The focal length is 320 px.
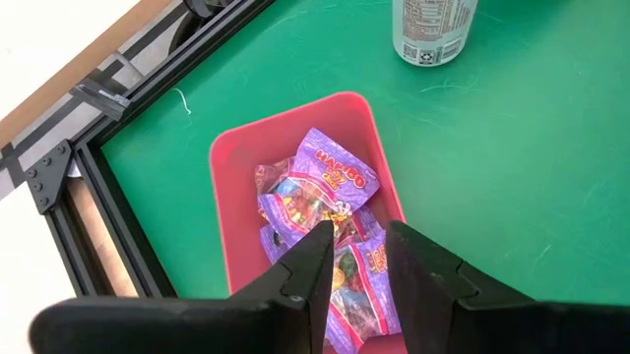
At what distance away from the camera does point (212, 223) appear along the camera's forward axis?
305 millimetres

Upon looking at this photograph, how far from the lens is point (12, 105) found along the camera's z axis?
416 millimetres

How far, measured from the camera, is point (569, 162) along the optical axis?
0.248 metres

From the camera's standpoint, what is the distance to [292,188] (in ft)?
0.762

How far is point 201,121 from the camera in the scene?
13.32 inches

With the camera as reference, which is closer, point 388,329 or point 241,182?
point 388,329

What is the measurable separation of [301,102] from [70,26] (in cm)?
36.9

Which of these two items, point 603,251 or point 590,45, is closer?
point 603,251

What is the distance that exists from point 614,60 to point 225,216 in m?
0.339

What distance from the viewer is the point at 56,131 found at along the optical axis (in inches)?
59.39

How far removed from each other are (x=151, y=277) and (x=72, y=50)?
0.307m

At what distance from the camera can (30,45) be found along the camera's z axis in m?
0.445

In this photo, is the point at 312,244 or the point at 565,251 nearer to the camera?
the point at 312,244

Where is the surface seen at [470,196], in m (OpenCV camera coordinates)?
(0.124, 0.013, 0.259)

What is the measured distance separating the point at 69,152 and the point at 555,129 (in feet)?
1.539

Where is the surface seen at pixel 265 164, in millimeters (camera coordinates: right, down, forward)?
(-46, -13, 281)

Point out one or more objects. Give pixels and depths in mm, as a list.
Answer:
- pink tray [227, 198]: 250 mm

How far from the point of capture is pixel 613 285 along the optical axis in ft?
0.729
